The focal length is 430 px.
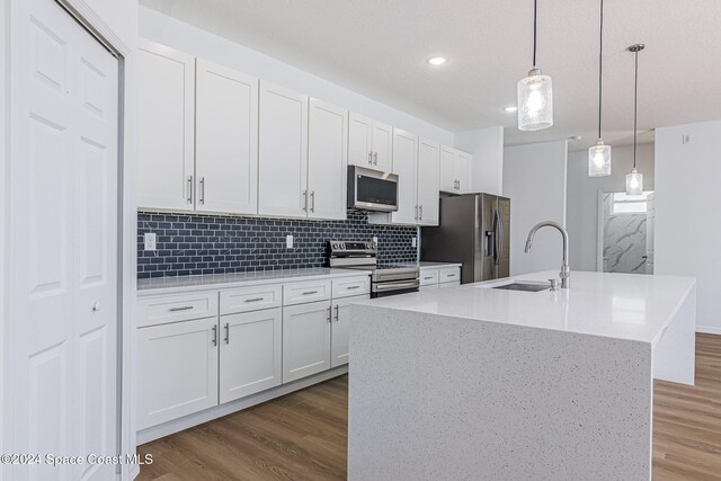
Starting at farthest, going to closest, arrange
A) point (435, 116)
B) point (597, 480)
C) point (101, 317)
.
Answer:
point (435, 116) → point (101, 317) → point (597, 480)

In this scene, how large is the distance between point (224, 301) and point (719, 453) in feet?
9.42

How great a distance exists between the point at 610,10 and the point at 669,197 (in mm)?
3857

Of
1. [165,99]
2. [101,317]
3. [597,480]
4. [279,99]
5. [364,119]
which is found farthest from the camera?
[364,119]

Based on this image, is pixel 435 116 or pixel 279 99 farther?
pixel 435 116

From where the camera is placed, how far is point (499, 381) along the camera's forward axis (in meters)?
1.54

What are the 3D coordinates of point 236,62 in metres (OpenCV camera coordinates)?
(-0.94, -1.35, 3.28)

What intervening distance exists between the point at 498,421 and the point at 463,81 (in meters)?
3.25

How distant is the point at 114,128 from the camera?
1892 millimetres

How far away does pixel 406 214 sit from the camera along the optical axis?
466 centimetres

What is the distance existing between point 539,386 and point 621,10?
2.49 meters

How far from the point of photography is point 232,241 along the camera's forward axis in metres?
3.28

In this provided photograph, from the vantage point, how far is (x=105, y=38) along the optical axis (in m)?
1.77

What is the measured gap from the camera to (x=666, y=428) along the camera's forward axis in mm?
2623

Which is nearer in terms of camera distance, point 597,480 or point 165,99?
point 597,480

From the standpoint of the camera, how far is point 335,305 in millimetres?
3416

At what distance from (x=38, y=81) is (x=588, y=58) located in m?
3.59

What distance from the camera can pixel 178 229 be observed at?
9.64 ft

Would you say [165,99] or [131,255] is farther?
[165,99]

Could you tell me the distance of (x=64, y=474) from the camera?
1534mm

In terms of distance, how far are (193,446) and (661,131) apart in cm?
633

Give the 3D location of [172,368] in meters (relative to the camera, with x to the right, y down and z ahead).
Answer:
(-1.05, 0.72, 2.42)

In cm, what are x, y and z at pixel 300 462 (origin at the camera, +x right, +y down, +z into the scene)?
(-31, 113, 220)
